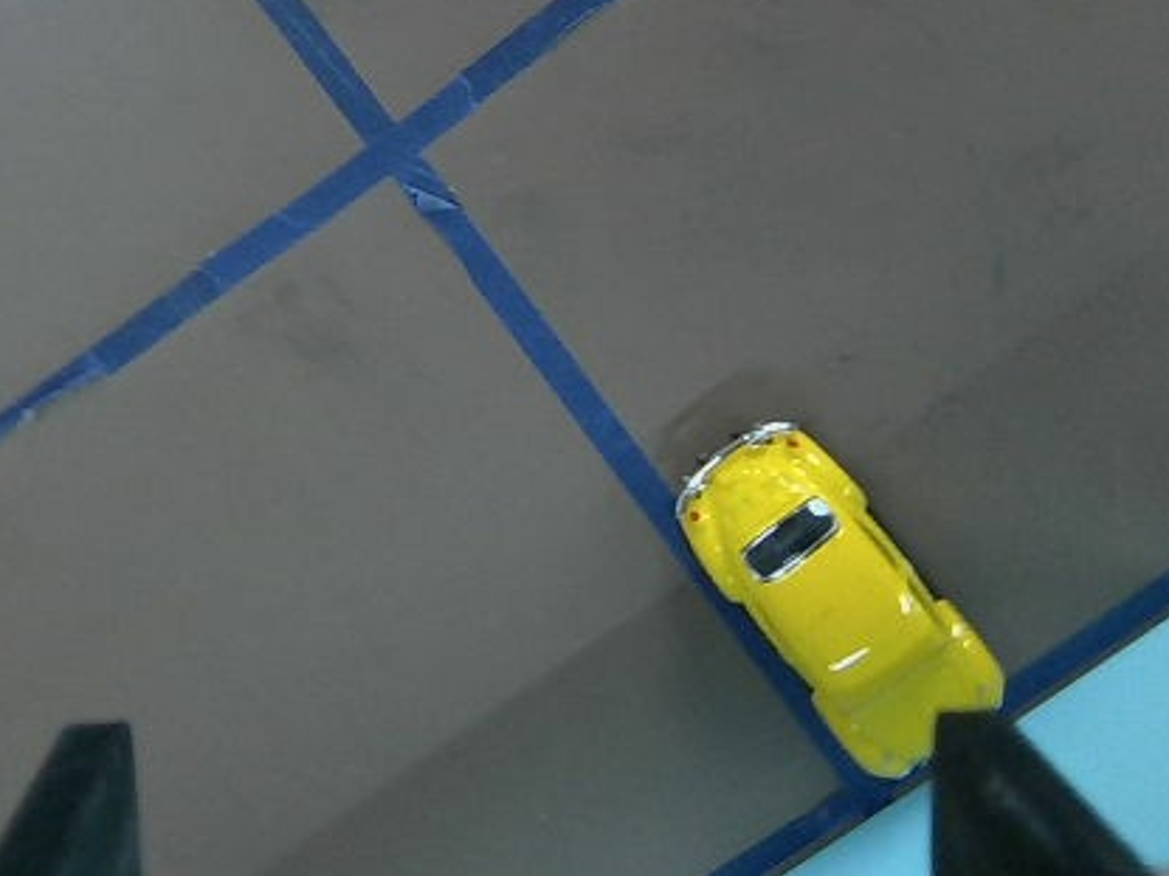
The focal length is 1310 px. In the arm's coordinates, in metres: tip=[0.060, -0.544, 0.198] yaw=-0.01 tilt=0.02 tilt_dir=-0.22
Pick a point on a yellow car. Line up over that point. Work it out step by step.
Yellow car: pixel (776, 525)
Where the gripper would land: (460, 392)
Gap right in the image ≈ 0.081 m
Gap up in the image ≈ -0.032 m
Image right, in the arm's axes = (cos(yaw), sin(yaw)) = (cos(-0.01), sin(-0.01)) = (1.000, -0.010)
Image up, in the arm's axes = (-sin(yaw), cos(yaw)) = (0.010, 1.000)
Move = gap right * image right + gap up * image up = 0.081 * (1.000, -0.010) + (-0.032) * (0.010, 1.000) = (0.081, -0.033) m
Target = tip + move = (0.060, -0.544) + (0.081, -0.033) = (0.141, -0.577) m
Length of the move = sqrt(0.081^2 + (-0.033)^2) = 0.087 m
Lined up to begin with (within 0.02 m)? 0.087 >= 0.02, so no
